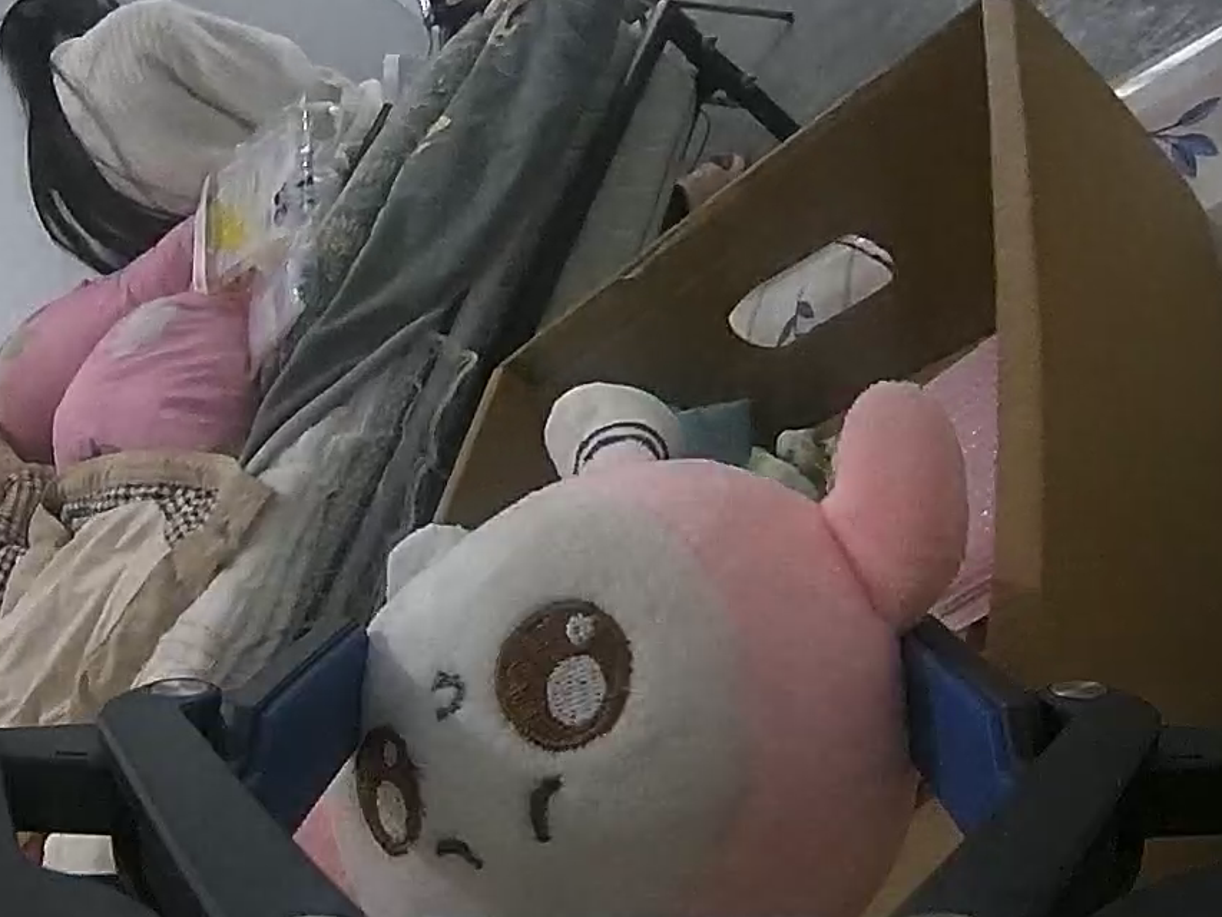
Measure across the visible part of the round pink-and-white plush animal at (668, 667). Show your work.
True size ≈ 5.8 cm
Edges: (369, 669), (902, 666)
Size in the image = √((902 − 369)² + (669 − 666)²) = 533 px
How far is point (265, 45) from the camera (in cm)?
122.4
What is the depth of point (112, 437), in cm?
93.1
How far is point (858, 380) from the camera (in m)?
0.42
